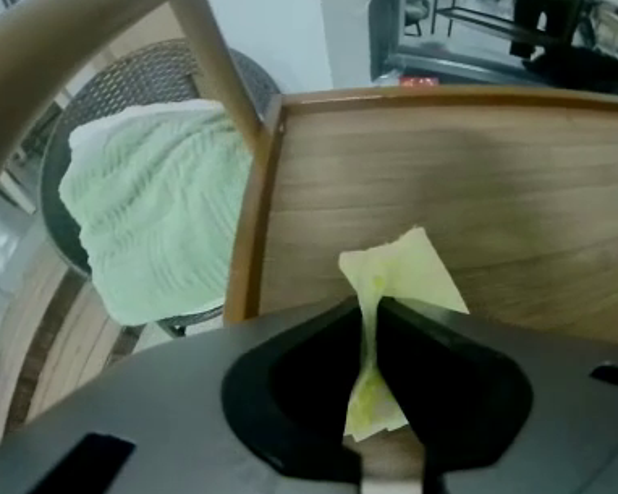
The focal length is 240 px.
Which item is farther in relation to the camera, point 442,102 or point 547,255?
point 442,102

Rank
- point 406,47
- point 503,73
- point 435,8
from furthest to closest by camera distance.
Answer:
1. point 435,8
2. point 406,47
3. point 503,73

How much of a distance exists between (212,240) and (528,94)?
39.2 centimetres

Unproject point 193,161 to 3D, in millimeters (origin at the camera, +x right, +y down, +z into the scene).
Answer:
(-185, -124, 361)

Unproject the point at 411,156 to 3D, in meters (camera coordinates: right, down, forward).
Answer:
(0.067, -0.058, 0.142)

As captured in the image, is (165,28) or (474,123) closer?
(474,123)

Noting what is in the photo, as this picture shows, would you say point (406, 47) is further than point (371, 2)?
Yes

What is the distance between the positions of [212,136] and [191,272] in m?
0.22

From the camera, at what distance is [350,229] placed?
0.446 feet

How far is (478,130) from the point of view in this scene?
13.5cm

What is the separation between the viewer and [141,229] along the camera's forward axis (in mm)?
364

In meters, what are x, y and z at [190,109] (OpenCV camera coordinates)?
(-0.270, -0.277, 0.463)

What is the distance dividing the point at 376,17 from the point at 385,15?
0.08 meters

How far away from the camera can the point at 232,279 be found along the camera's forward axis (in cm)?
13.2

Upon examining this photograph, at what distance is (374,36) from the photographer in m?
0.48

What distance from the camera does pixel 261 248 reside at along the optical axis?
0.462ft

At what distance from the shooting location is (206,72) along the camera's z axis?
0.12 metres

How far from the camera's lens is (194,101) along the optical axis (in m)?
0.49

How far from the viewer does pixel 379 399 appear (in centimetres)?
11.5

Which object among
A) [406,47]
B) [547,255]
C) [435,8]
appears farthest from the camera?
[435,8]

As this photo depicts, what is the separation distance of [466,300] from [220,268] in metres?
0.31

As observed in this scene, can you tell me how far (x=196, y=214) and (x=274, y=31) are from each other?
39.1 cm

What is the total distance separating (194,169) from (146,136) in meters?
0.15
